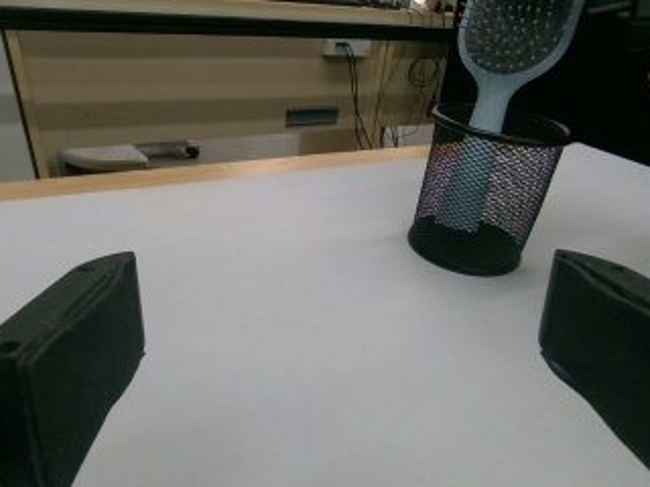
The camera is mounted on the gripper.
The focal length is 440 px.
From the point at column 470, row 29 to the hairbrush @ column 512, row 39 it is 2.9 cm.
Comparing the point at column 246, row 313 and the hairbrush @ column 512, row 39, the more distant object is the hairbrush @ column 512, row 39.
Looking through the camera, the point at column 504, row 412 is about 20.8 cm away.
